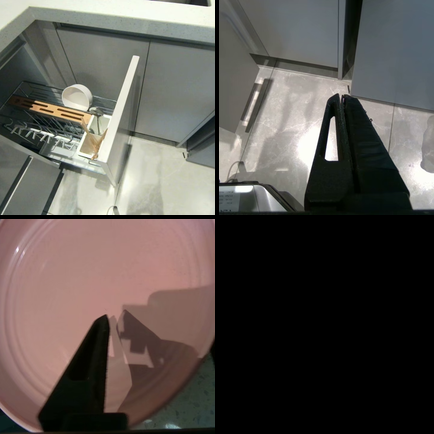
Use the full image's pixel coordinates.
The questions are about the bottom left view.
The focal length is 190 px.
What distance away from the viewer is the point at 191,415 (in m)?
0.11

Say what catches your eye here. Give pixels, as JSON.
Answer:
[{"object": "pink plate", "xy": [82, 278]}]

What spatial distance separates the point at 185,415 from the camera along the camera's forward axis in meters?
0.11

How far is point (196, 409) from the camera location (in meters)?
0.11

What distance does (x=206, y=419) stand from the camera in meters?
0.11
